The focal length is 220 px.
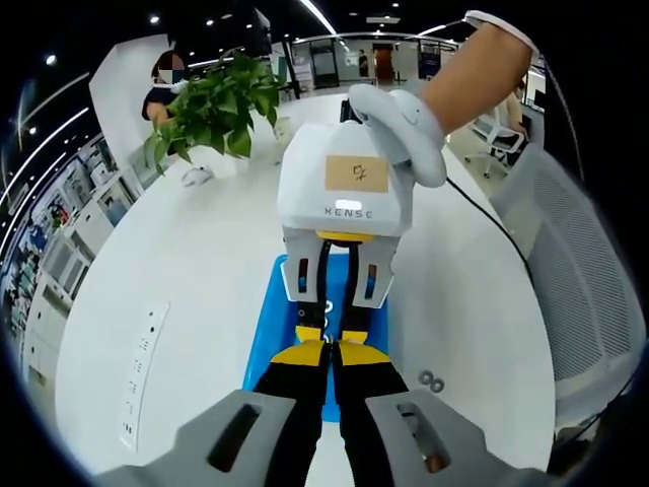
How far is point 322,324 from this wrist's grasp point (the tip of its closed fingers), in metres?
0.05

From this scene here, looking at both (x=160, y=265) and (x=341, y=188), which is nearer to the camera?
(x=341, y=188)

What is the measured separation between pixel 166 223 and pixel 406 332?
1.901 feet

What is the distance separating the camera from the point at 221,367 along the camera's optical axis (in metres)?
0.21

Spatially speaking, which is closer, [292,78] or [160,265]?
[160,265]

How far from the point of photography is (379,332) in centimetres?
17.6

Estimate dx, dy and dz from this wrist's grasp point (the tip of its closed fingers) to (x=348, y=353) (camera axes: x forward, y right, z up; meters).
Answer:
(-0.023, 0.005, 0.007)

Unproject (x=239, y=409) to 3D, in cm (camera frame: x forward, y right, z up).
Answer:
(4.5, -2.6, -4.8)

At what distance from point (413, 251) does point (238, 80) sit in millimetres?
531

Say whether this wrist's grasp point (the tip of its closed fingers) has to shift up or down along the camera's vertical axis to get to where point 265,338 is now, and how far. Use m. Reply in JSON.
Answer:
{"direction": "down", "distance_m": 0.033}

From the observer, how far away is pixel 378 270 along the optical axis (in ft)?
0.51

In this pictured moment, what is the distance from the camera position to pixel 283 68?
45.94 inches

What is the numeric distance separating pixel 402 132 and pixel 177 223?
53.4cm

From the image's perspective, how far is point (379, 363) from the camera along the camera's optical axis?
0.261 feet

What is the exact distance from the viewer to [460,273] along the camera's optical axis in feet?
0.83

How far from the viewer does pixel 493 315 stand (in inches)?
7.96

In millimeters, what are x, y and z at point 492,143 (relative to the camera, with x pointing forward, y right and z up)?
(1376, 1487, 925)

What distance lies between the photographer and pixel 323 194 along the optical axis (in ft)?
0.28

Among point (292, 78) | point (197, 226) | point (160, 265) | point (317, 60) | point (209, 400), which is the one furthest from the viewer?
point (317, 60)

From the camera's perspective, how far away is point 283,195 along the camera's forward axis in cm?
9.4

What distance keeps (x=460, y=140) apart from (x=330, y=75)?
414.1 centimetres

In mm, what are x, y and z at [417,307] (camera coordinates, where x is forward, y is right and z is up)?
(233, 104, -75)

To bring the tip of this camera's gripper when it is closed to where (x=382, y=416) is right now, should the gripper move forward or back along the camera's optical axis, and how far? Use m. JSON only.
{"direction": "back", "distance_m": 0.071}

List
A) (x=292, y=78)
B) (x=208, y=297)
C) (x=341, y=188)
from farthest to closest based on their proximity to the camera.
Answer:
(x=292, y=78)
(x=208, y=297)
(x=341, y=188)

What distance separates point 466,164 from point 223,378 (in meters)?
2.46

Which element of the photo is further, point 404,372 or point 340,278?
point 340,278

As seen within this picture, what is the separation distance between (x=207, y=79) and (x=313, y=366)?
0.61m
